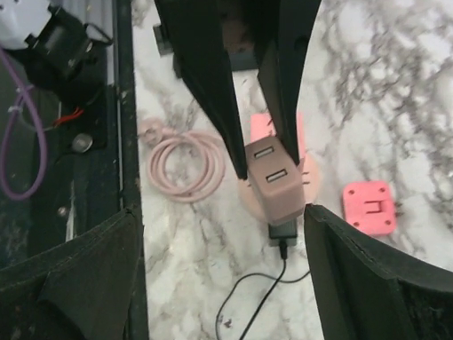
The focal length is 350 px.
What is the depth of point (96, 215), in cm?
46.5
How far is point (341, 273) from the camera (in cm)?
9.8
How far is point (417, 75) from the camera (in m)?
0.496
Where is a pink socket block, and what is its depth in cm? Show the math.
Pixel: (367, 200)
Endpoints: (345, 211), (394, 206)
Apparent size = sqrt((394 - 345)^2 + (211 - 206)^2) = 49 px
Real size: about 5.8 cm
Depth = focal length * real size / apparent size = 350 * 5.8 / 49 = 41.4 cm
